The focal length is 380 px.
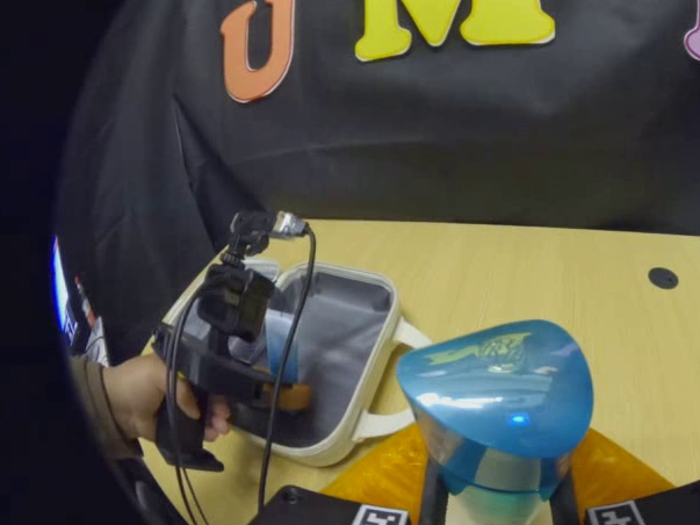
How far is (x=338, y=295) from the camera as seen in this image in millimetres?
570

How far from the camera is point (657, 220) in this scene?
1.763 ft

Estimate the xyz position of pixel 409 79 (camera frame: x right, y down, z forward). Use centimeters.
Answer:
(8.0, -37.5, 62.0)

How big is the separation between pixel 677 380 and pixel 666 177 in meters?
0.424

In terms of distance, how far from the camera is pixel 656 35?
0.350m

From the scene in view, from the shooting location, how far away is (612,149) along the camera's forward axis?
0.509 m

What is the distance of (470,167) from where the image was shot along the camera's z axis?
2.192 ft

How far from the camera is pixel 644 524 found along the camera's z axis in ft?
0.146

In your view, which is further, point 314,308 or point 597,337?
point 314,308

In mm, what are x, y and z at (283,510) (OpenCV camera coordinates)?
(-24, 67, 76)

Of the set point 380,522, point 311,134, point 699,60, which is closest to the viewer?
point 380,522

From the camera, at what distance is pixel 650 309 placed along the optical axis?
0.410 metres

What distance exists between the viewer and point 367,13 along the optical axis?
0.579 meters

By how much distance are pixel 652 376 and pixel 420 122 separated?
0.607 m

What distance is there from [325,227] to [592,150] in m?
0.583

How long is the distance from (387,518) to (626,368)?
16.81 inches

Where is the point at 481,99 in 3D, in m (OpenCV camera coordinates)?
(0.202, -0.323, 0.577)

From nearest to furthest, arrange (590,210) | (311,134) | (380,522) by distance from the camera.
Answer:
(380,522) → (590,210) → (311,134)

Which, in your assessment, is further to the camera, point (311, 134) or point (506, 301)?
point (311, 134)

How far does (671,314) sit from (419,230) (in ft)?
1.642

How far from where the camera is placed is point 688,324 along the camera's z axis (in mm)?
361

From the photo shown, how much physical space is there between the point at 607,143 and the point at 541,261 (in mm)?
266

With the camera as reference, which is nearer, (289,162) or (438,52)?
(438,52)
